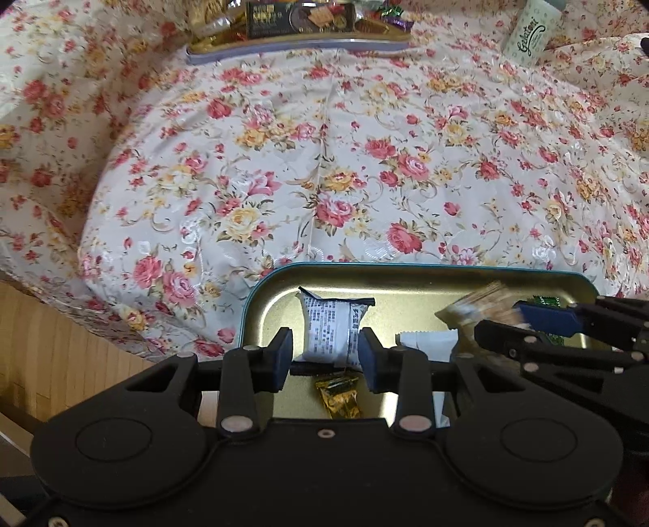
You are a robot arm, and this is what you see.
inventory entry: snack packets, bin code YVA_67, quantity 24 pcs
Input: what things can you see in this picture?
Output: there's a black gripper, two trays holding wrapped snacks and candies, a pale bottle and a floral cloth.
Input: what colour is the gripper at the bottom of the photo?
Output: the gripper is black.
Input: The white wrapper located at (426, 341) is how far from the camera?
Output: 19.9 cm
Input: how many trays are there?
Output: there are two trays, one near the gripper and one at the top.
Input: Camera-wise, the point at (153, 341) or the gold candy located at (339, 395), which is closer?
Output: The gold candy located at (339, 395)
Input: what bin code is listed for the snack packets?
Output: the bin code is YVA_67.
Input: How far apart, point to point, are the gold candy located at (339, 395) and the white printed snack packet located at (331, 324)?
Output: 4.7 cm
